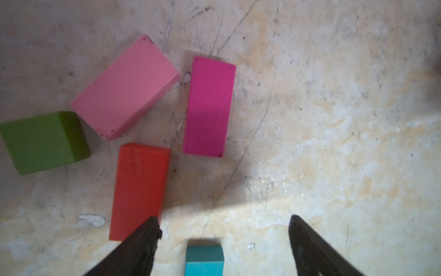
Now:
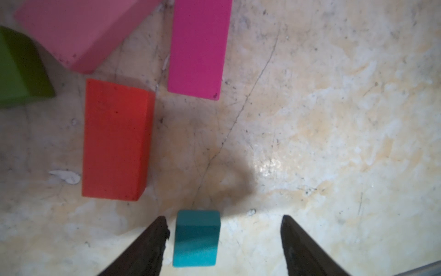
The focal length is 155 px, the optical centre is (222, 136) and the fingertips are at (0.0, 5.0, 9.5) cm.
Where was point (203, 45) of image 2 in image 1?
[211, 117]
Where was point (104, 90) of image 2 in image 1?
[132, 151]
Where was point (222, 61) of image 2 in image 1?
[226, 128]
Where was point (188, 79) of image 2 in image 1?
[199, 143]
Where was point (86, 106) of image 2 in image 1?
[117, 164]
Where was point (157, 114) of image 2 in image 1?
[172, 166]
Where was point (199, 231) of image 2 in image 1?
[205, 265]
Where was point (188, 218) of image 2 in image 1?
[195, 253]
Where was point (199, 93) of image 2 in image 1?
[207, 153]
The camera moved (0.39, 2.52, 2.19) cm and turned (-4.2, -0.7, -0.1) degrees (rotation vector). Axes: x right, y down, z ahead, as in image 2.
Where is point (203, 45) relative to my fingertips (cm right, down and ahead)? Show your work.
Match in image 1: (211, 117)
Lens distortion: small
With the camera's turn undone = (211, 117) rotated by (4.2, 0.7, 0.1) degrees = (213, 105)
Disparity in y = 105 - 45 = 60 px
Pixels from centre = 105 - 136 = -31 px
Depth = (focal length × move down - pixels from centre × move ahead) / disparity = (155 × 2.52 - (-31) × 2.19) / 60 = (390.6 - (-67.89)) / 60 = 458.49 / 60 = 7.6 cm
Right of the camera ≈ -0.9 cm
Down from the camera ≈ -4.2 cm
From the fingertips = (right, down, depth) - fingertips = (-0.9, -4.2, 7.6) - (0.0, 5.0, 9.5) = (-0.9, -9.2, -1.9) cm
If I closed now, would that point be between the fingertips? no
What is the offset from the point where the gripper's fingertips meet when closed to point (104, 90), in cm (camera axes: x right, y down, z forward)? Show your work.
Match in image 1: (132, 151)
Lens distortion: small
With the camera's turn undone = (132, 151) rotated by (4.2, 0.7, 0.1) degrees = (135, 139)
Disparity in y = 139 - 90 = 49 px
Pixels from centre = 139 - 136 = 3 px
Depth = (focal length × move down - pixels from centre × move ahead) / disparity = (155 × 2.52 - 3 × 2.19) / 49 = (390.6 - 6.57) / 49 = 384.03 / 49 = 7.8 cm
Right of the camera = (x - centre x) × depth / focal length = (104 - 222) × 7.8 / 155 = -5.9 cm
Down from the camera = (y - centre y) × depth / focal length = (90 - 136) × 7.8 / 155 = -2.3 cm
From the fingertips = (right, down, depth) - fingertips = (-5.9, -2.3, 7.8) - (0.0, 5.0, 9.5) = (-5.9, -7.3, -1.7) cm
If I closed now, would that point be between the fingertips? no
